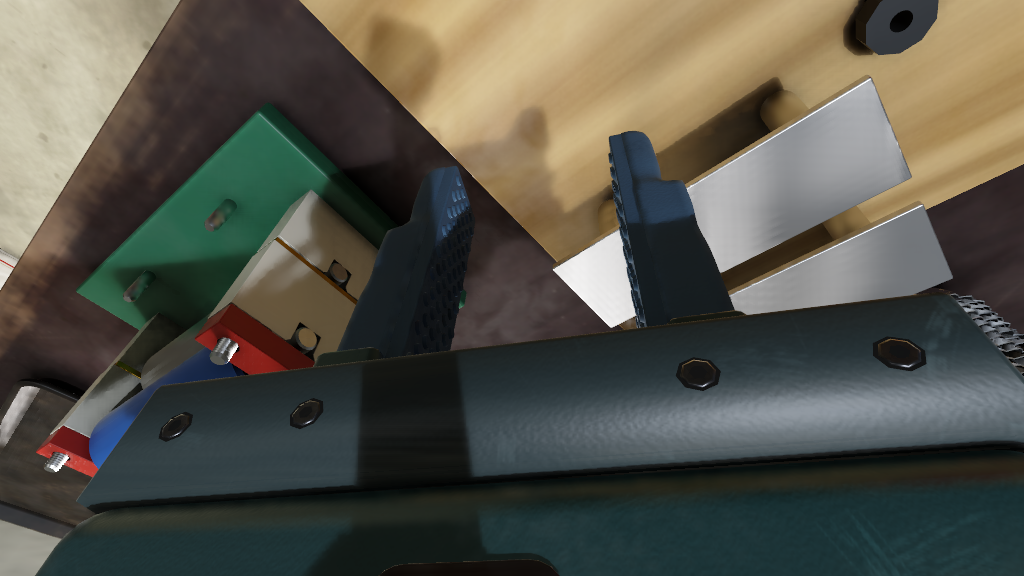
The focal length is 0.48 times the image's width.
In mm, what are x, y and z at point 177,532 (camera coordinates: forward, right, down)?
(58, -38, 28)

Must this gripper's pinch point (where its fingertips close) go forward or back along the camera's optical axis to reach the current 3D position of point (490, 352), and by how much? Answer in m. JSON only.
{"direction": "back", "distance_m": 0.080}

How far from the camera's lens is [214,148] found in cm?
30.5

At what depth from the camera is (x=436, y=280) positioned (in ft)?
0.380

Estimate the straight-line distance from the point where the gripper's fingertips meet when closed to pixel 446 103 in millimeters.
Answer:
143

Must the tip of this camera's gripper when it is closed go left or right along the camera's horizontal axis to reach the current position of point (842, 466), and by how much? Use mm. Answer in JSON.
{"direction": "right", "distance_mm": 24}

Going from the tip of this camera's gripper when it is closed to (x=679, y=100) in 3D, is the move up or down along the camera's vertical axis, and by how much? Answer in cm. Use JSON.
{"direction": "up", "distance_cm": 6.4}

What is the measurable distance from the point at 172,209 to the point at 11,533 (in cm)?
179.2

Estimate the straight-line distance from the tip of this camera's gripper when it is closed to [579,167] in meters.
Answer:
0.147

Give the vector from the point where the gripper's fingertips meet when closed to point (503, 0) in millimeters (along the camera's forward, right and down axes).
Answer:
(86, -11, -101)

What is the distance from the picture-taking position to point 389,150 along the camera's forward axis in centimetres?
29.9

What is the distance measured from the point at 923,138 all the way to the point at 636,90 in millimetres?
153

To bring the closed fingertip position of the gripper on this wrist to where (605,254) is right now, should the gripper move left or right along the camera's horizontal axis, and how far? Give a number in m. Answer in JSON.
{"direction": "right", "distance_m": 0.038}

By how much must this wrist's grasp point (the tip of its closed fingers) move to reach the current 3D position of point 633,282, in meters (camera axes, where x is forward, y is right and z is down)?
(-0.055, 0.015, 0.030)

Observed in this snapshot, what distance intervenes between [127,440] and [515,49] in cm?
23.1

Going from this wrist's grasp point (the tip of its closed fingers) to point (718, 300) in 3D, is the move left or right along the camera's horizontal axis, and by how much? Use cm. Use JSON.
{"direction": "right", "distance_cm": 2.6}

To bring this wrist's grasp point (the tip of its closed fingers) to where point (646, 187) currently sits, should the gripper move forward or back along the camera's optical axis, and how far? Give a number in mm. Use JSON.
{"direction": "back", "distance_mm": 36}

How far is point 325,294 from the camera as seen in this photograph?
0.272 metres

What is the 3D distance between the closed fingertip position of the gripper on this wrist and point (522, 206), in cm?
15.9

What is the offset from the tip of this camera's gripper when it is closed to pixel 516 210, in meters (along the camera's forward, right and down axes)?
(0.160, -0.005, -0.016)
